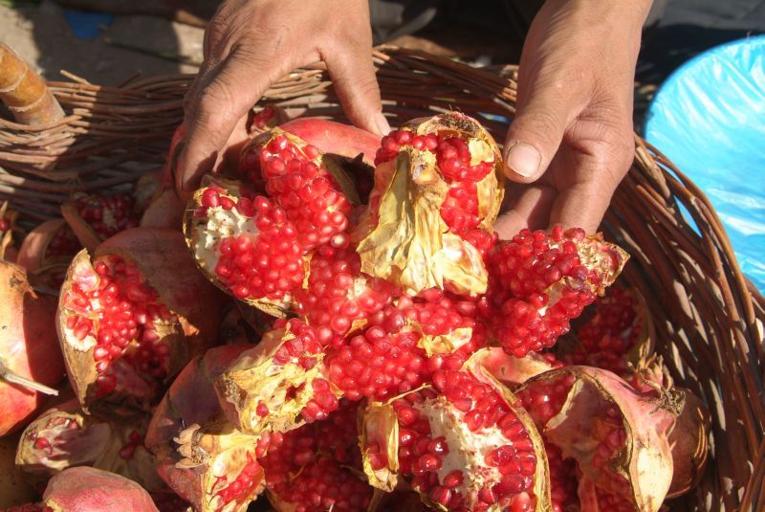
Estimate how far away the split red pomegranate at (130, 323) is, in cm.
55.5
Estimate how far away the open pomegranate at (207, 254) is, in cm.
50.5
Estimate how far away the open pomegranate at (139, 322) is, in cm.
55.5
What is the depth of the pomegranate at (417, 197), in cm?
49.5
